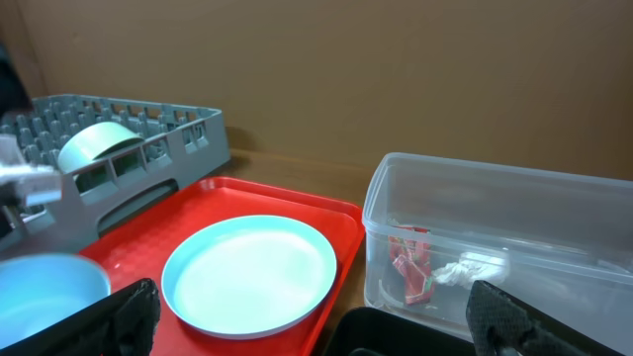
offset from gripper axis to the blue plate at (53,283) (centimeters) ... left: 25; down: 15
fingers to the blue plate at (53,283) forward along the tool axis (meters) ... 0.16
